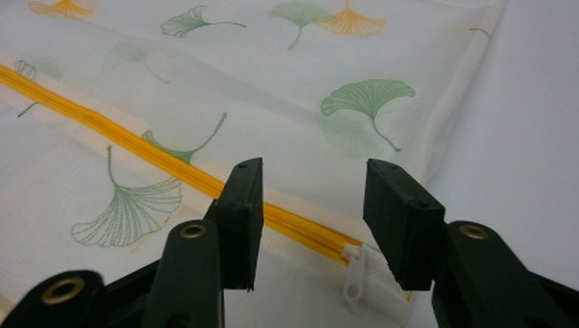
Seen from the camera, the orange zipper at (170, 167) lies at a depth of 0.165 metres.
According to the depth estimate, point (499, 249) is 0.063 metres from the camera.
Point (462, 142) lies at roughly 0.175 metres from the camera.
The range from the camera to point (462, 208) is 0.154 metres.
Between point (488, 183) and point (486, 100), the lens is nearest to point (488, 183).
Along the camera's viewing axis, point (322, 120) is 0.180 metres out.
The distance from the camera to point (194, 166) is 0.165 metres.
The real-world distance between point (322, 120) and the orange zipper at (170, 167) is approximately 0.092 metres.
